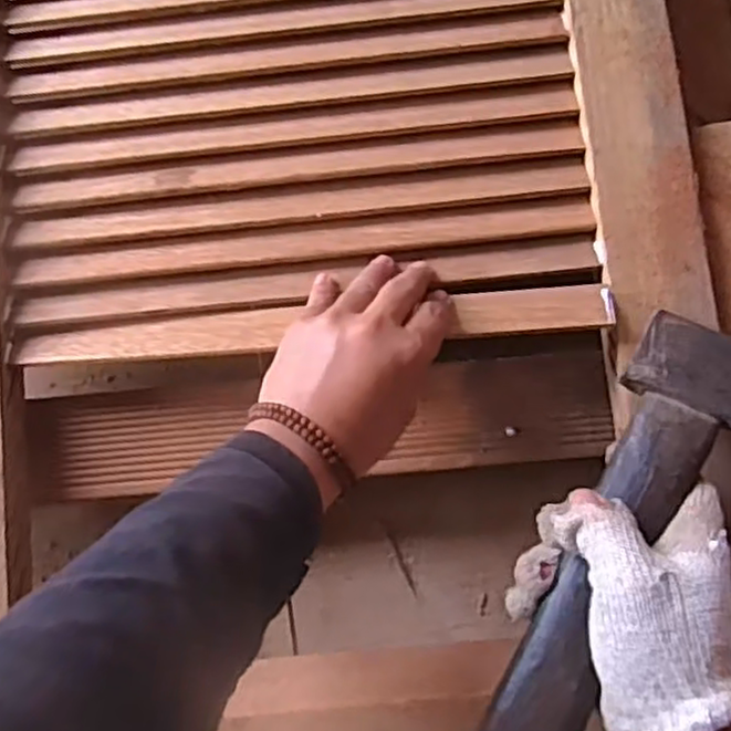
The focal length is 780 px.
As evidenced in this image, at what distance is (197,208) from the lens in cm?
50.2

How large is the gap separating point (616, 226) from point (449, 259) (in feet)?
0.340

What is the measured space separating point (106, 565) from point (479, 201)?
1.040 feet

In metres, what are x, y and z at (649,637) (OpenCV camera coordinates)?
(0.128, 0.122, 0.361)

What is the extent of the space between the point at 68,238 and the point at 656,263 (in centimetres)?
37.3

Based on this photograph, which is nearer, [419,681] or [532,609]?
[532,609]

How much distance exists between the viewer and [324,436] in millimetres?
395

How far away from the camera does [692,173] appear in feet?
1.563

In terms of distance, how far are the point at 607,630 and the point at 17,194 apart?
1.434 ft

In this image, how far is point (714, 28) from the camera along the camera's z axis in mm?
571

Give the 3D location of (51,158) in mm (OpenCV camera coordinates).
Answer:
(-207, -136, 502)

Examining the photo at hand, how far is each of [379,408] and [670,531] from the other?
0.521ft

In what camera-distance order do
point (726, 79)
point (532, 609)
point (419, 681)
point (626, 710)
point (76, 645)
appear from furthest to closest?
point (726, 79)
point (419, 681)
point (532, 609)
point (626, 710)
point (76, 645)

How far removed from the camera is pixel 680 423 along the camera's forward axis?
1.376ft

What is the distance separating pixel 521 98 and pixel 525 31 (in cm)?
4.7

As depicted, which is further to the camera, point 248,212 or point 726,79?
point 726,79

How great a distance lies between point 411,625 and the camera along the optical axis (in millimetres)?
544

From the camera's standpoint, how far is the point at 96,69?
512 mm

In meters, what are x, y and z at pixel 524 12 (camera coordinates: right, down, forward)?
(0.106, -0.234, 0.509)

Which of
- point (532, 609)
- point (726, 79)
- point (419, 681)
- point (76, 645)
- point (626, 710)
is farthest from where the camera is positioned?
point (726, 79)

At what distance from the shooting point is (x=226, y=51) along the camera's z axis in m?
0.509

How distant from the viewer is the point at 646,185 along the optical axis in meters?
0.479
